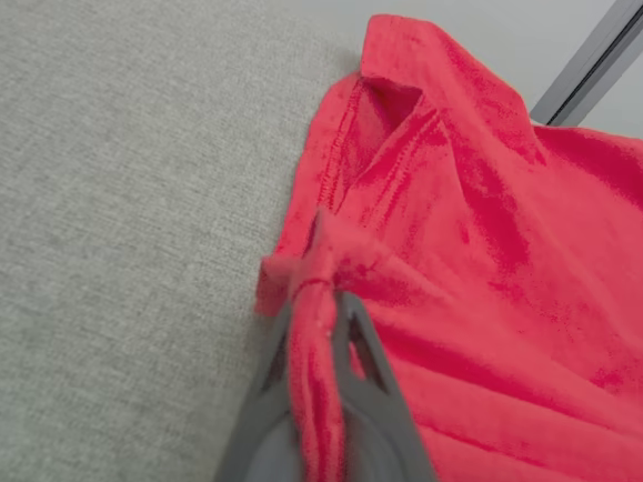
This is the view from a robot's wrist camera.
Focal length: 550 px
Q1. What's the distance to the point at column 124, row 74 from the camera position?
(A) 21.0 cm
(B) 35.1 cm
A1. A

Q2. What's the distance to the garment seen at column 625, row 355 from the camera position?
(A) 12.1 cm
(B) 7.4 cm
(C) 4.6 cm
(D) 19.7 cm
A2. D

Q3. What's the distance to the point at column 383, row 127 from the camera position?
(A) 3.7 cm
(B) 7.0 cm
(C) 25.4 cm
(D) 13.4 cm
A3. C

Q4. What's the distance to the point at column 421, row 183 from the camera position?
(A) 9.6 cm
(B) 21.6 cm
(C) 14.4 cm
A4. B

Q5. What's the distance to the point at column 178, row 93 from the camera position?
(A) 42.4 cm
(B) 21.5 cm
(C) 10.9 cm
A5. B

Q6. What's the distance to the point at column 198, row 40 from the camera position?
(A) 25.7 cm
(B) 49.9 cm
(C) 13.2 cm
A6. A

Q7. I'd like the distance from the camera to the point at column 636, row 164.
(A) 30.3 cm
(B) 44.8 cm
A7. A

Q8. Work out how far the point at column 566, row 154 is from the camera's viewpoint.
(A) 19.5 cm
(B) 31.5 cm
A8. B

